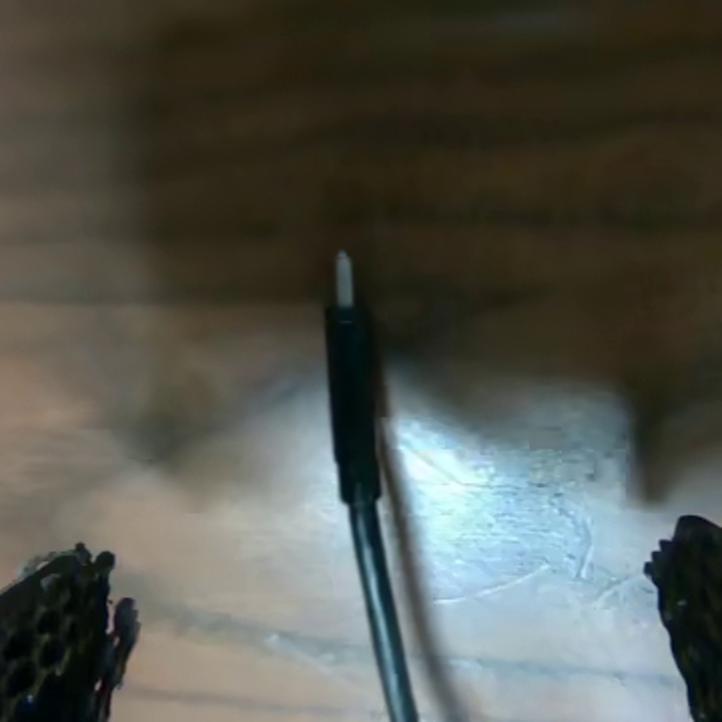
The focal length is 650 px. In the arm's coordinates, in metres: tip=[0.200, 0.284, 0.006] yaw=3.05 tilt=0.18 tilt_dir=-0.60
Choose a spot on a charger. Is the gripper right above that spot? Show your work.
Charger: pixel (351, 382)
Going straight down, the gripper lands at: (376, 533)
Offset right in the picture ~ -0.004 m
Offset up in the picture ~ 0.028 m
Picture right, in the arm's axes = (cos(yaw), sin(yaw)) = (cos(3.05), sin(3.05)) = (-0.996, 0.091)
Picture up, in the arm's axes = (-sin(yaw), cos(yaw)) = (-0.091, -0.996)
Move = offset right * picture right + offset up * picture up = -0.004 * (-0.996, 0.091) + 0.028 * (-0.091, -0.996) = (0.001, -0.028) m
Goal = tip + move = (0.200, 0.284) + (0.001, -0.028) = (0.201, 0.256) m
Distance to move = sqrt(0.001**2 + (-0.028)**2) = 0.028 m
Lined up (within 0.02 m)? 0.028 >= 0.02, so no
